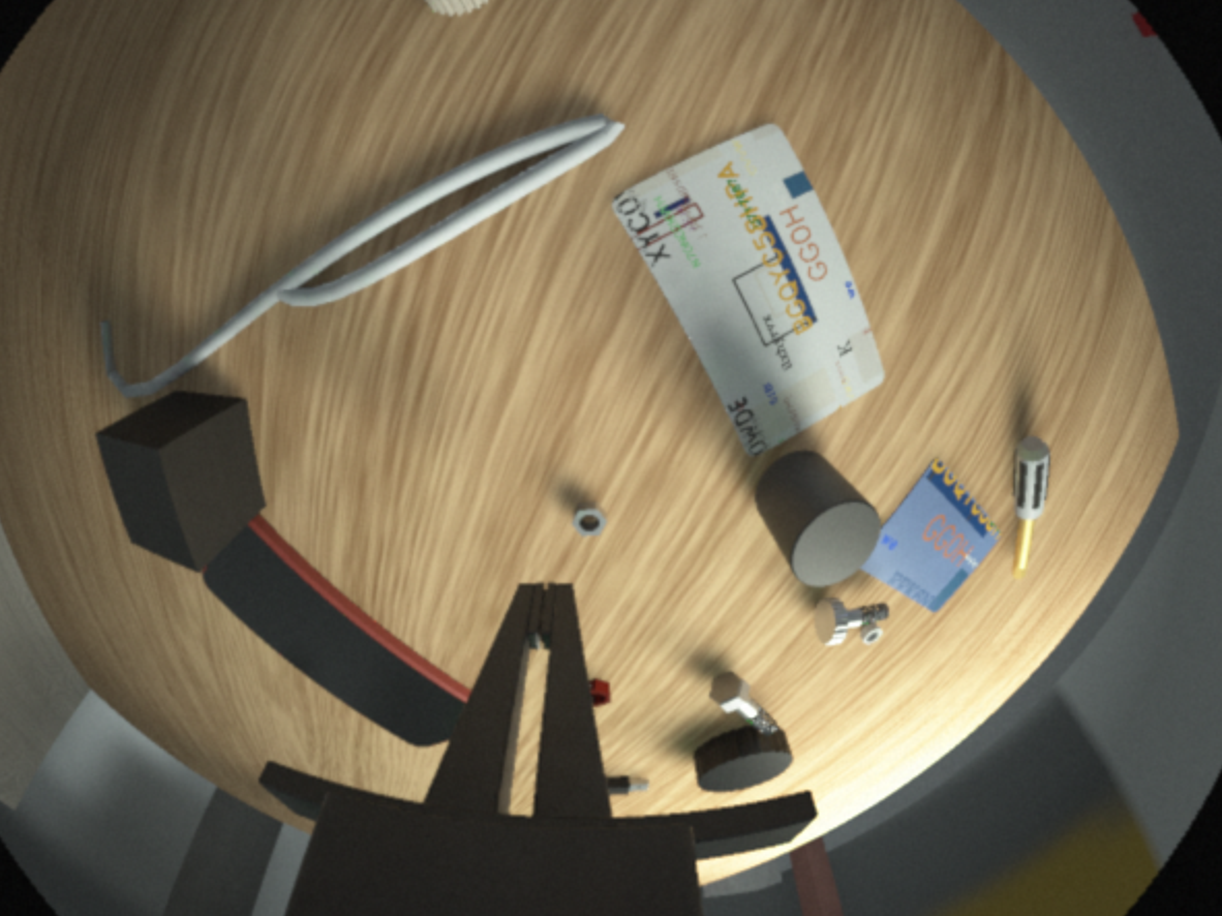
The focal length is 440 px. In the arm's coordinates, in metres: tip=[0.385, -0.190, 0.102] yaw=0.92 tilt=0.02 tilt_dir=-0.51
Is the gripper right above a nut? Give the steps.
Nut: pixel (590, 526)
Going straight down, the gripper lands at: (554, 531)
Gap right in the image: about 0.011 m
Gap up in the image: about 0.003 m
Image right, in the arm's axes = (cos(yaw), sin(yaw)) = (cos(0.92), sin(0.92)) = (0.606, 0.796)
Image up, in the arm's axes = (-sin(yaw), cos(yaw)) = (-0.796, 0.606)
Move = gap right * image right + gap up * image up = 0.011 * (0.606, 0.796) + 0.003 * (-0.796, 0.606) = (0.004, 0.011) m
New position = tip + move = (0.385, -0.190) + (0.004, 0.011) = (0.389, -0.179) m
Length of the move = sqrt(0.004^2 + 0.011^2) = 0.012 m
Lined up (within 0.02 m)? 0.012 < 0.02, so yes
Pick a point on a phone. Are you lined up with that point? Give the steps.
Phone: pixel (333, 637)
Going straight down, the gripper lands at: (554, 531)
Gap right in the image: about -0.103 m
Gap up in the image: about -0.055 m
Image right, in the arm's axes = (cos(yaw), sin(yaw)) = (cos(0.92), sin(0.92)) = (0.606, 0.796)
Image up, in the arm's axes = (-sin(yaw), cos(yaw)) = (-0.796, 0.606)
Move = gap right * image right + gap up * image up = -0.103 * (0.606, 0.796) + (-0.055) * (-0.796, 0.606) = (-0.019, -0.115) m
New position = tip + move = (0.385, -0.190) + (-0.019, -0.115) = (0.366, -0.305) m
Length of the move = sqrt((-0.019)^2 + (-0.115)^2) = 0.117 m
Lined up (within 0.02 m)? 0.117 >= 0.02, so no
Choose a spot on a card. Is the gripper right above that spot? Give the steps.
Card: pixel (755, 284)
Going straight down, the gripper lands at: (554, 531)
Gap right in the image: about 0.059 m
Gap up in the image: about 0.078 m
Image right, in the arm's axes = (cos(yaw), sin(yaw)) = (cos(0.92), sin(0.92)) = (0.606, 0.796)
Image up, in the arm's axes = (-sin(yaw), cos(yaw)) = (-0.796, 0.606)
Move = gap right * image right + gap up * image up = 0.059 * (0.606, 0.796) + 0.078 * (-0.796, 0.606) = (-0.026, 0.094) m
New position = tip + move = (0.385, -0.190) + (-0.026, 0.094) = (0.359, -0.096) m
Length of the move = sqrt((-0.026)^2 + 0.094^2) = 0.098 m
Lined up (within 0.02 m)? 0.098 >= 0.02, so no
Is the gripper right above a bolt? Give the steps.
Bolt: pixel (735, 695)
Going straight down, the gripper lands at: (554, 531)
Gap right in the image: about 0.071 m
Gap up in the image: about -0.082 m
Image right, in the arm's axes = (cos(yaw), sin(yaw)) = (cos(0.92), sin(0.92)) = (0.606, 0.796)
Image up, in the arm's axes = (-sin(yaw), cos(yaw)) = (-0.796, 0.606)
Move = gap right * image right + gap up * image up = 0.071 * (0.606, 0.796) + (-0.082) * (-0.796, 0.606) = (0.108, 0.007) m
New position = tip + move = (0.385, -0.190) + (0.108, 0.007) = (0.493, -0.183) m
Length of the move = sqrt(0.108^2 + 0.007^2) = 0.108 m
Lined up (within 0.02 m)? 0.108 >= 0.02, so no
